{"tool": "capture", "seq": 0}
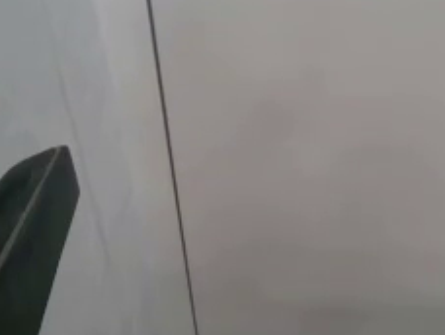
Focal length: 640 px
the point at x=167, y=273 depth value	54.9 cm
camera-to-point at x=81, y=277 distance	40.0 cm
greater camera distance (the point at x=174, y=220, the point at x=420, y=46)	the point at x=174, y=220
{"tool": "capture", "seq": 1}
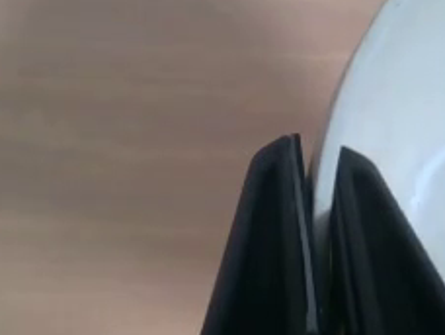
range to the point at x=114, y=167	26.3 cm
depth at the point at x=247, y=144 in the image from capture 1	27.7 cm
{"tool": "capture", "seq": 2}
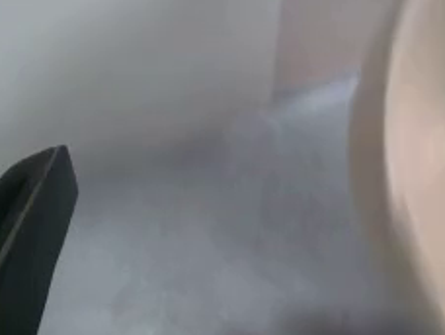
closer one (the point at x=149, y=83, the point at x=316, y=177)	the point at x=149, y=83
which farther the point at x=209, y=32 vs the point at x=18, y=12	the point at x=209, y=32
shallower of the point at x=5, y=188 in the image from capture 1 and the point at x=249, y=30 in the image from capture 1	the point at x=5, y=188 in the image from capture 1
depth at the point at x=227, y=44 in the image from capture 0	39.2 cm
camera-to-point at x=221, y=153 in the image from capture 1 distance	27.3 cm
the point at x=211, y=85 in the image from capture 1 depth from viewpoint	28.7 cm
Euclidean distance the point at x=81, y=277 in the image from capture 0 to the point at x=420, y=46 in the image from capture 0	25.5 cm
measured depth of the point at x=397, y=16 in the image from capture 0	37.6 cm
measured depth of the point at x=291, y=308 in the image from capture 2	71.8 cm
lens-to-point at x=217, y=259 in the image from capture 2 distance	73.4 cm
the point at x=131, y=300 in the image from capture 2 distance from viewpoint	72.0 cm
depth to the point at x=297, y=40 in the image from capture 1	30.5 cm
